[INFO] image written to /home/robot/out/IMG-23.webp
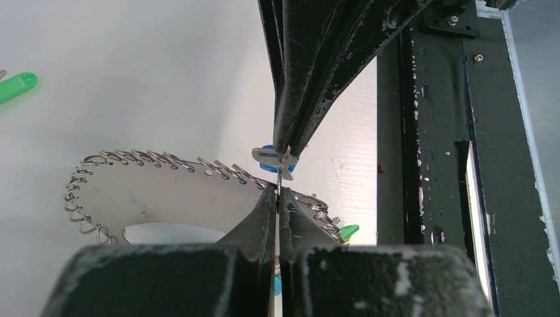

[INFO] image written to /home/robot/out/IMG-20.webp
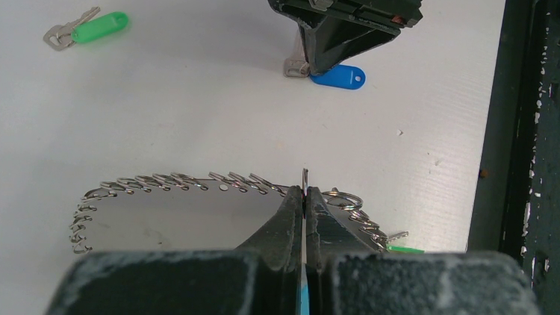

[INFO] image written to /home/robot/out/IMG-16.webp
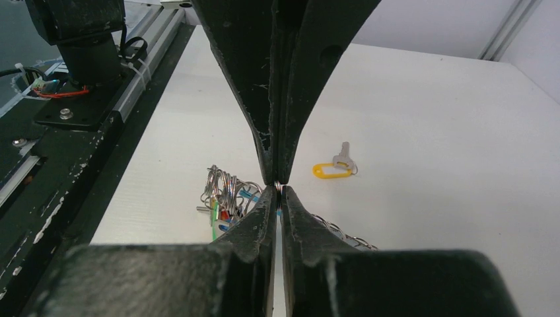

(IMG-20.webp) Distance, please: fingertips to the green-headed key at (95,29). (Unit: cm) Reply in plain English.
Something like 25.8 centimeters.
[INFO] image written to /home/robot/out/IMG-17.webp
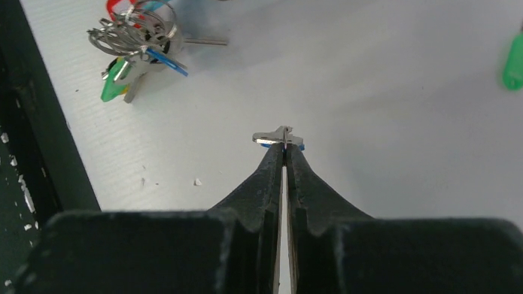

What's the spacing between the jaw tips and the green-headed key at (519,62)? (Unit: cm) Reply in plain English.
It measures 23.0 centimeters.
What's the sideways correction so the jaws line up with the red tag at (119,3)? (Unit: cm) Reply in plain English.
12.4 centimeters left, roughly.
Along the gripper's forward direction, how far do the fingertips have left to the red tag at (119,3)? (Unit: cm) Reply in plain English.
About 13.6 centimeters, forward only.
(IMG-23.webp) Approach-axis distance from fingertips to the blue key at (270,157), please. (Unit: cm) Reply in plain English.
Roughly 1.2 centimeters.
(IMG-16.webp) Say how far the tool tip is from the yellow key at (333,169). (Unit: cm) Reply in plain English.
20.2 centimeters.
